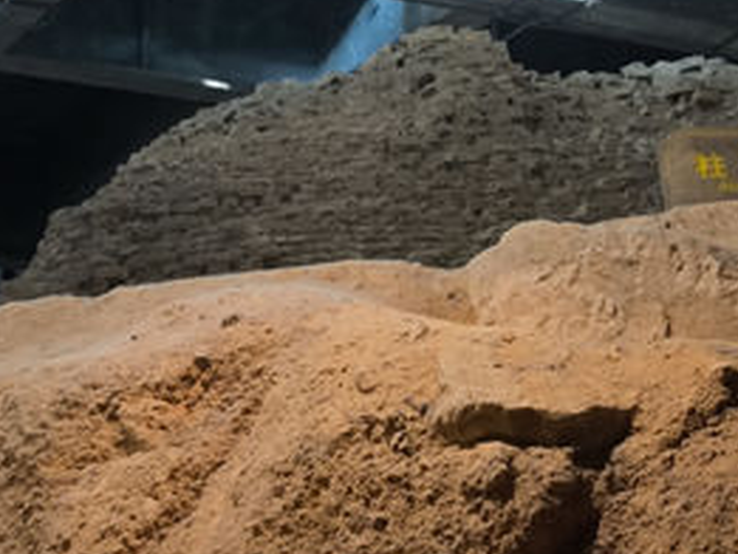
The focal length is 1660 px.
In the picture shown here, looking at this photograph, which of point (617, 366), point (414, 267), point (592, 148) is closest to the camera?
point (617, 366)

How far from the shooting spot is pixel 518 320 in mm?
4000

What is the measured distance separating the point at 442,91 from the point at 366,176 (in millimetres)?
674

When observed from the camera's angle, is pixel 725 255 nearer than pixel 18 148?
Yes

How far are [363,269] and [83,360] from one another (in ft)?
2.74

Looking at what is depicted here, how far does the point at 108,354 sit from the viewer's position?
4265 millimetres

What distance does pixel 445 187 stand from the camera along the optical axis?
30.7 feet

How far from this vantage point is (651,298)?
12.9 ft

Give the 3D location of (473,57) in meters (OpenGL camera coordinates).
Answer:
(0.60, 1.26, -9.52)

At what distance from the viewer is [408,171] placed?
30.8 feet

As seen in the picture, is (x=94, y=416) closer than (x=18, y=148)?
Yes

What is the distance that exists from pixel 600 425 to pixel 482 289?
879mm

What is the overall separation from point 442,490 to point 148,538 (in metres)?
0.79

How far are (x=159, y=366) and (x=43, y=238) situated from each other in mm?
5370

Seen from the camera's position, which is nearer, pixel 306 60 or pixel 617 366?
pixel 617 366

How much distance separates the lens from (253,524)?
3552 millimetres

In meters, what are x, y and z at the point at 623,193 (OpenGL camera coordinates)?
(1.33, 0.44, -8.73)

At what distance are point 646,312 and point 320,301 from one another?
31.8 inches

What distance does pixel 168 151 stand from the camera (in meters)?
9.66

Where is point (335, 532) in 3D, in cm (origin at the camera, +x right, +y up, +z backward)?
(-7, -53, -345)

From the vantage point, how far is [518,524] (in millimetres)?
3262

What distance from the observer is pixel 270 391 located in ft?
12.8

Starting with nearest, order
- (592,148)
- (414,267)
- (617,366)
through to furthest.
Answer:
(617,366)
(414,267)
(592,148)
